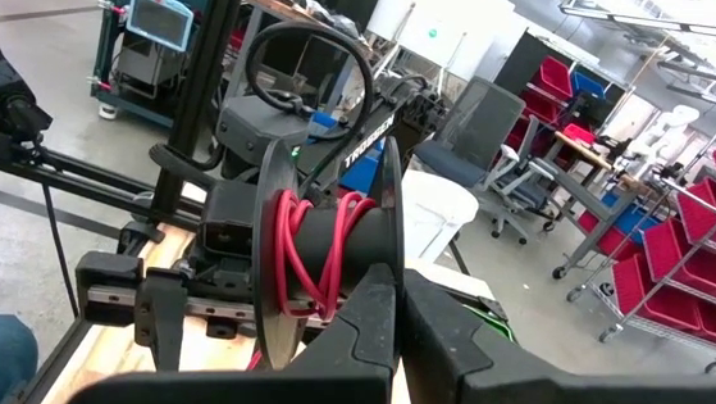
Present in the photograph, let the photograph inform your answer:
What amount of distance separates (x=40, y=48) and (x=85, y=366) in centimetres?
327.7

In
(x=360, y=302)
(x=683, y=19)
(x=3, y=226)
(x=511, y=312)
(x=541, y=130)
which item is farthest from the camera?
(x=683, y=19)

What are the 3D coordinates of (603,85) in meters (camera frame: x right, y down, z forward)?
(2.879, -1.362, 4.857)

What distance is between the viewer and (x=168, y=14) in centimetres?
212.6

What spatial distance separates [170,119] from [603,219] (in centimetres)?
323.9

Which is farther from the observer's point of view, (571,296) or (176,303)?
(571,296)

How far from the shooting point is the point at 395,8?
15.141ft

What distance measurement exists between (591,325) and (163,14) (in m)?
3.395

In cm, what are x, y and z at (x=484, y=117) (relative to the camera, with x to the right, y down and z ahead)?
(95.6, -63.5, 313.8)

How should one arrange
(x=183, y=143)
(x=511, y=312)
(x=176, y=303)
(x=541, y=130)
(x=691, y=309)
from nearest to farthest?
(x=176, y=303) → (x=183, y=143) → (x=511, y=312) → (x=691, y=309) → (x=541, y=130)

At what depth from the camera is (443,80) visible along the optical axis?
4984 millimetres

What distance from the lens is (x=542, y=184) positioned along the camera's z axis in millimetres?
3854

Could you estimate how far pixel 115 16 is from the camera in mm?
2204

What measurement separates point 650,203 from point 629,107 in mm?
2235

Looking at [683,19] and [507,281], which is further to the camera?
[683,19]

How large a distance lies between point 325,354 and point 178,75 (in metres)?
2.984

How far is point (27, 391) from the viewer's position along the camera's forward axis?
40.5 cm

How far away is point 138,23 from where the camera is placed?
215.6 cm

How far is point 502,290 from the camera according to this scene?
9.452 ft

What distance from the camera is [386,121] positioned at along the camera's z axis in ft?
1.582

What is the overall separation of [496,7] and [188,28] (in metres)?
3.745

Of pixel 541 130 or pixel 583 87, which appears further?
pixel 583 87

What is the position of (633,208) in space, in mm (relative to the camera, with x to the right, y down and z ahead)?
(2117, 50, 3165)
